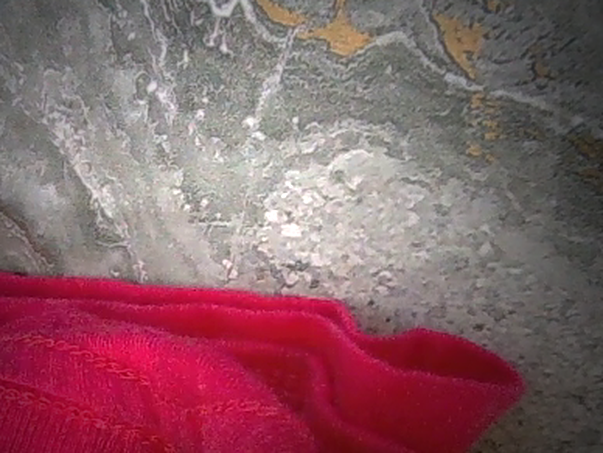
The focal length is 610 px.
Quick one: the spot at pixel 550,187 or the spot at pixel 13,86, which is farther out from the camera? The spot at pixel 13,86
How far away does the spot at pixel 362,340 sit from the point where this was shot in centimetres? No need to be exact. Approximately 8 centimetres
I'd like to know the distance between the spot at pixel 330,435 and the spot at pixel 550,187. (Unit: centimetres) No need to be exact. Approximately 4 centimetres
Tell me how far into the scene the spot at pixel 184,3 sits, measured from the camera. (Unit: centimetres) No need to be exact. Approximately 9 centimetres
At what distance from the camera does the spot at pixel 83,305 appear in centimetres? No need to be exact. Approximately 10 centimetres
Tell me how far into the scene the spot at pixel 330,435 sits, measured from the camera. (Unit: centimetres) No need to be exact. Approximately 8 centimetres
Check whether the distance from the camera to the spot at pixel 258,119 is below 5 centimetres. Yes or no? No
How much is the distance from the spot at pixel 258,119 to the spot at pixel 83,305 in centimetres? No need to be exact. Approximately 5 centimetres
